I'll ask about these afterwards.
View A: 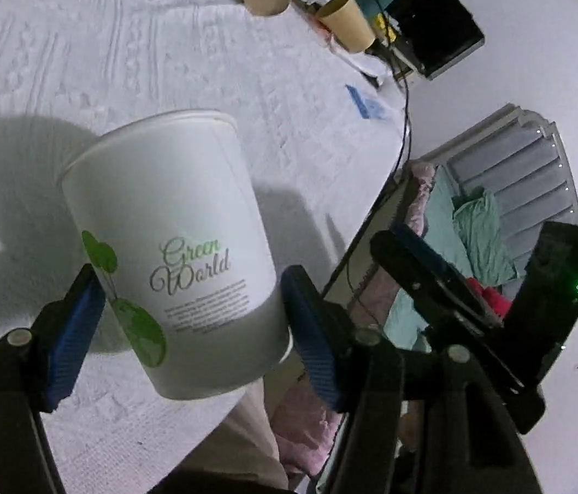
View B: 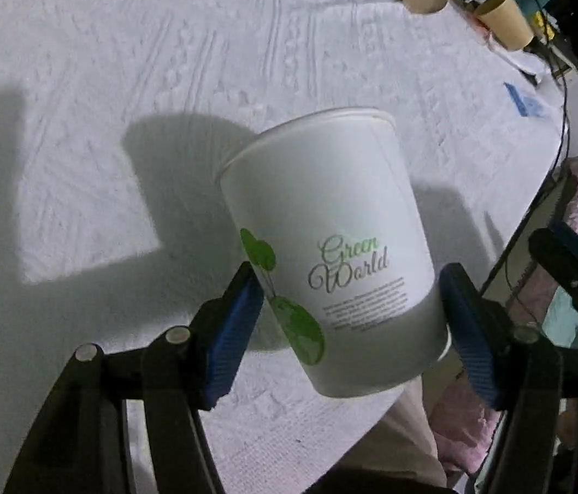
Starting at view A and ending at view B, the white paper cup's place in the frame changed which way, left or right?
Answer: right
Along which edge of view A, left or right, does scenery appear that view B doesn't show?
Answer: right
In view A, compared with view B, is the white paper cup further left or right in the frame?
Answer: left
